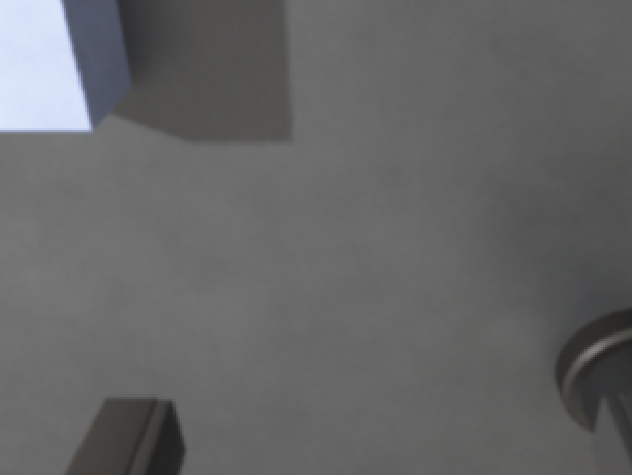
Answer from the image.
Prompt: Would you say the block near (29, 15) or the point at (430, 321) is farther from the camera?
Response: point at (430, 321)

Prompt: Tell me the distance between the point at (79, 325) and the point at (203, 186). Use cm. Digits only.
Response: 12.4

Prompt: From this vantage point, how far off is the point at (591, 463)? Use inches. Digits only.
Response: 17.0

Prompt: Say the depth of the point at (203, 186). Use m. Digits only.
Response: 0.333

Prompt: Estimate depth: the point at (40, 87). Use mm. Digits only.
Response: 253

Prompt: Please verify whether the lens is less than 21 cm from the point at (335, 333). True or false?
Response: False.

